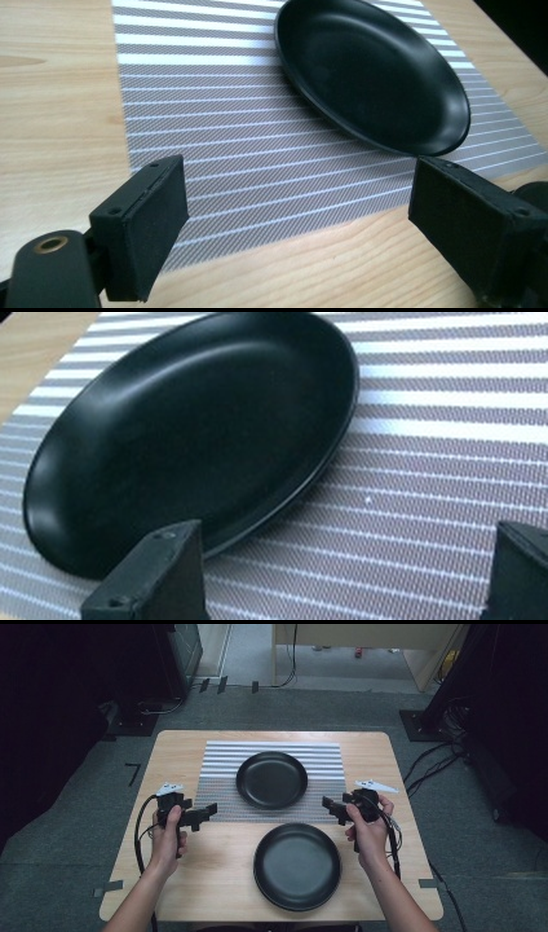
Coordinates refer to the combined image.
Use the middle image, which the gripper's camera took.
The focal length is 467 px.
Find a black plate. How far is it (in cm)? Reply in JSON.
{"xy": [193, 428], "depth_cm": 29.4}
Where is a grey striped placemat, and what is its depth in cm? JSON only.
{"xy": [499, 436], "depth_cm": 22.6}
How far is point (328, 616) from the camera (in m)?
0.201
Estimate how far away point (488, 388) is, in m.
0.246
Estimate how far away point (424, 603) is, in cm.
19.1
